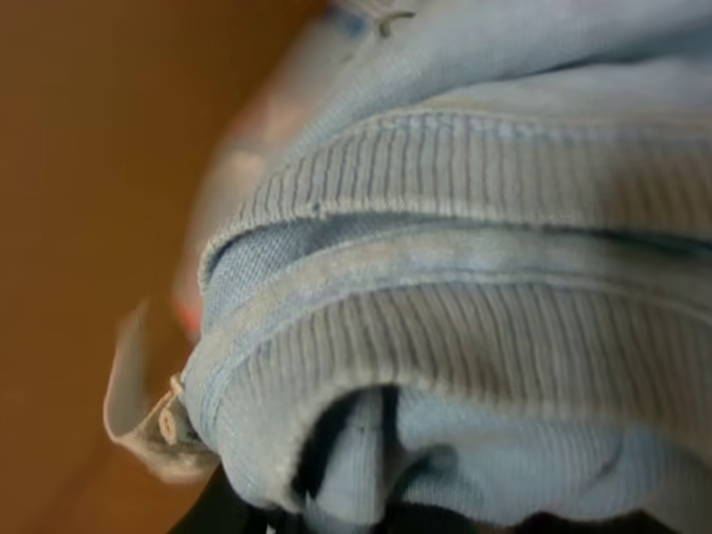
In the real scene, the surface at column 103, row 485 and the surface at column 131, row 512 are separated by 4.9 centimetres, point to point.
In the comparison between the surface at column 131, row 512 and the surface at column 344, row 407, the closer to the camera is the surface at column 344, row 407.
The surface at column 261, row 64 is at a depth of 28.0 centimetres.
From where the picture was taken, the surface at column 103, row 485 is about 46.9 centimetres away.
